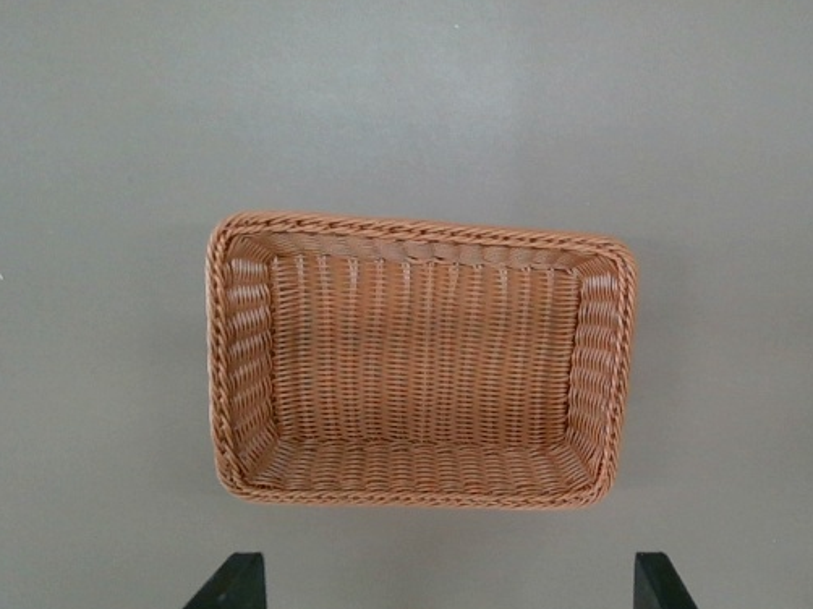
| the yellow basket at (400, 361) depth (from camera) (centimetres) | 57 |
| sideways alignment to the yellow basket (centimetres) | left by 7 |
